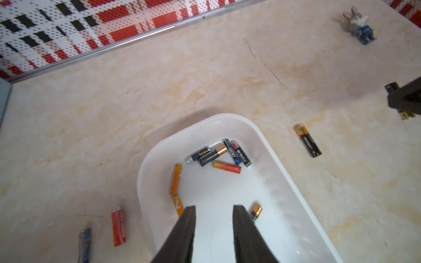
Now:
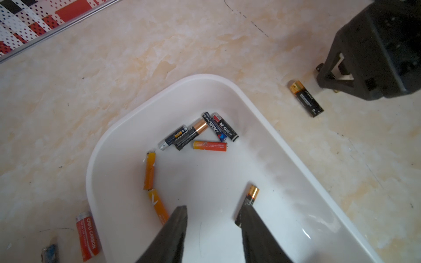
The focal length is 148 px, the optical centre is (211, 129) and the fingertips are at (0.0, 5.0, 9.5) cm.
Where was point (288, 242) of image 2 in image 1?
[283, 257]
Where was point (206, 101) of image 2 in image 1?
[228, 131]
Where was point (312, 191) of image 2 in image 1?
[307, 217]
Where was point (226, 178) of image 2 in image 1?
[237, 195]
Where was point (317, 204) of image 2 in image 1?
[310, 229]
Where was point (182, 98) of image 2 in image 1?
[213, 128]
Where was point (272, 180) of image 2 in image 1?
[275, 204]
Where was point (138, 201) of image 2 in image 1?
[165, 203]
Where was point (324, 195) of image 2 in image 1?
[315, 222]
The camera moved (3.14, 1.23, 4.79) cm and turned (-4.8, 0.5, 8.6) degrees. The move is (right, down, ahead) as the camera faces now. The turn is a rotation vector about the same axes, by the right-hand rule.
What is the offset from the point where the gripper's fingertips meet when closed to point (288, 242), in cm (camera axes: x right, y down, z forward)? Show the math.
Match in image 1: (283, 257)
Lens distortion: small, but non-square pixels can throw off triangulation
Estimated depth ≈ 15.6 cm
Right of the camera ≈ 8.1 cm
Down from the camera ≈ 11.2 cm
Offset = (right, down, depth) − fingertips = (8.1, 11.2, 15.6) − (0.0, 5.0, 9.5) = (8.1, 6.2, 6.1) cm
Would closing now pinch that exact spot? no
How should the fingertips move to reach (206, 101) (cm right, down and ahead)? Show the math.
Match in image 1: (228, 131)
Lens distortion: small
Corrected for the turn = (228, 131) rotated by (4.8, -0.5, -8.6) degrees = (226, 116)
Disparity in x = 226 − 206 = 20 px
Pixels from centre = 226 − 211 = 15 px
Depth = (focal length × move right − pixels from centre × move ahead) ÷ disparity = (148 × 3.14 − 15 × 4.79) ÷ 20 = (464.72 − 71.85) ÷ 20 = 392.87 ÷ 20 = 19.6 cm
Right of the camera ≈ -0.7 cm
Down from the camera ≈ -3.5 cm
Offset = (right, down, depth) − fingertips = (-0.7, -3.5, 19.6) − (0.0, 5.0, 9.5) = (-0.7, -8.5, 10.1) cm
Would closing now pinch that exact spot? no
